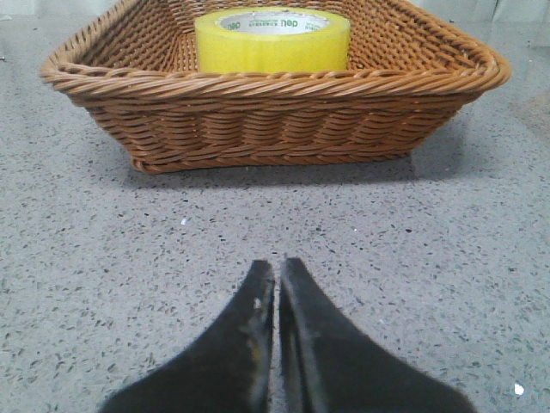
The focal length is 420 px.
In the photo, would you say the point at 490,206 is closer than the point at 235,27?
Yes

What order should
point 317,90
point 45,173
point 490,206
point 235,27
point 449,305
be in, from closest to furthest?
point 449,305 < point 317,90 < point 490,206 < point 45,173 < point 235,27

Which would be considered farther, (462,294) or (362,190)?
(362,190)

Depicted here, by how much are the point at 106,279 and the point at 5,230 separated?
2.65 inches

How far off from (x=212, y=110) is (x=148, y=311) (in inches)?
3.85

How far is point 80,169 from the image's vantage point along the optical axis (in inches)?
10.06

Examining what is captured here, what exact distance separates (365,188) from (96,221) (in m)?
0.15

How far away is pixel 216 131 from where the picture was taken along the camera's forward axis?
225mm

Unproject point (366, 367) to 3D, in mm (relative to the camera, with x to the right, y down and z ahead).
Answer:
(13, 26, 62)

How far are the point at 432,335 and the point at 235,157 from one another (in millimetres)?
140

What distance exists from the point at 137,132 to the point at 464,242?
173mm

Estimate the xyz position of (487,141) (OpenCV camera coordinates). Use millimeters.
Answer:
(146, -33, 294)

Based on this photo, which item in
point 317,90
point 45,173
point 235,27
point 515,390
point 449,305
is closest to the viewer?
point 515,390

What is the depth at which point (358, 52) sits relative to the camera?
389 mm

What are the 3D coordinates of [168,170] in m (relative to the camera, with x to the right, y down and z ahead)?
(-0.063, -0.011, 0.250)

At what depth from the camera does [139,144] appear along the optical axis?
0.756ft

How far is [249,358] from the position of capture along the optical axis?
6.4cm

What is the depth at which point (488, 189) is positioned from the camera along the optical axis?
9.60 inches

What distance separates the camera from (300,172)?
0.844 ft

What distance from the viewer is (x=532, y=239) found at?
0.21 meters

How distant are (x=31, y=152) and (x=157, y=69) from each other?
0.13 meters

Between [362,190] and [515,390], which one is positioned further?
[362,190]

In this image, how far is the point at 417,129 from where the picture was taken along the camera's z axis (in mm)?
239
